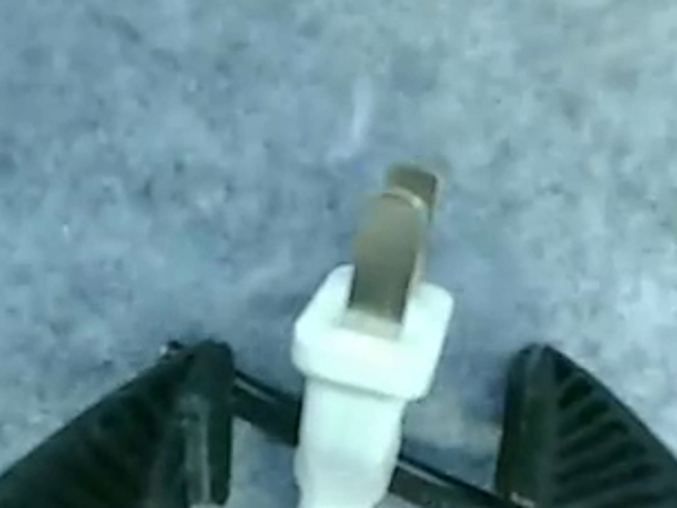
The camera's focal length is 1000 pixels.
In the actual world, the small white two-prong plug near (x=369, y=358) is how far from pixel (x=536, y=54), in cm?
Approximately 3.9 cm.

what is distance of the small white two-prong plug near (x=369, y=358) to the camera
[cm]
Approximately 10.2 cm.

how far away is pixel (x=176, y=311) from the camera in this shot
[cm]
Approximately 12.0 cm.

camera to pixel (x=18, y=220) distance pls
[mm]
Approximately 117 mm.

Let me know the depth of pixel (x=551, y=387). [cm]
Approximately 11.3 cm.

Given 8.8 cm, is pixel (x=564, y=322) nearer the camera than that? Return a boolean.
False

